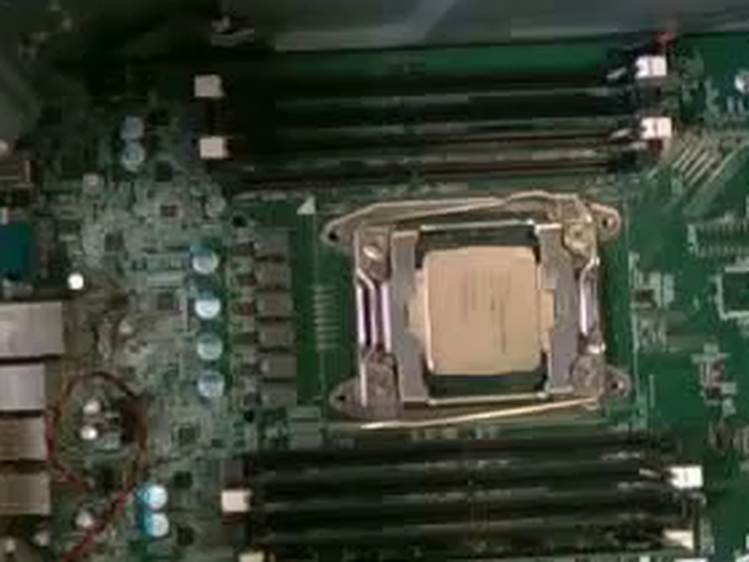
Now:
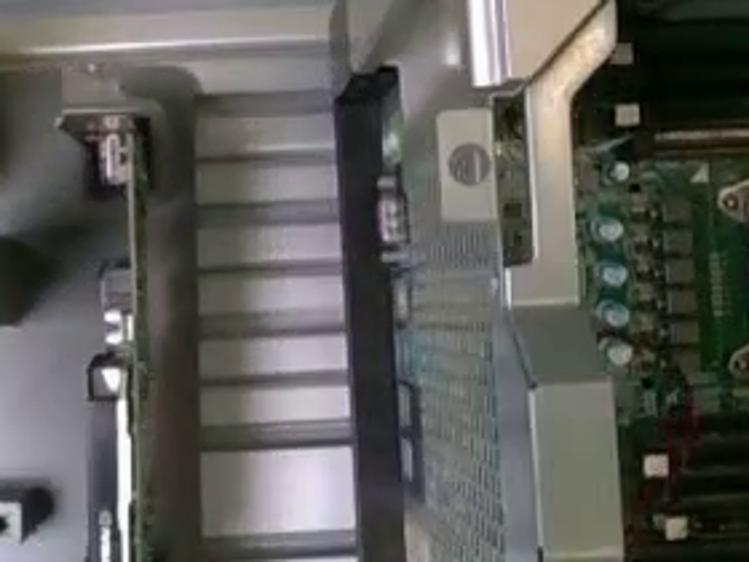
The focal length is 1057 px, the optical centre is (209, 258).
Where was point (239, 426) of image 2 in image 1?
out of view
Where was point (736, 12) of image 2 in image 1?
[340, 42]
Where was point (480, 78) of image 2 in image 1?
out of view
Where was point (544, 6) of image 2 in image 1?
out of view
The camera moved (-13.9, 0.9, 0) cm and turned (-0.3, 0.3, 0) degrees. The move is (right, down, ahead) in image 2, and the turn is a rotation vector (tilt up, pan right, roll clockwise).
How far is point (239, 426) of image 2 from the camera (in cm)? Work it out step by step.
Same point in image 1: out of view, so can't triangulate
Depth by eye ≈ 38.0 cm
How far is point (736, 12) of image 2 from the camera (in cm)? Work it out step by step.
Same point in image 1: (340, 42)
Lens distortion: small
With the camera's turn undone = (340, 42) rotated by (0.3, -0.3, 0) degrees = (335, 36)
Shift in x = 335 − 736 = -401 px
Pixels from centre = 335 − 209 = 126 px
Depth = (focal length × move right − pixels from centre × move ahead) / shift = (1057 × (-13.9) − 126 × 0) / (-401) = (-14692.3 − 0) / (-401) = -14692.3 / (-401) = 36.6 cm
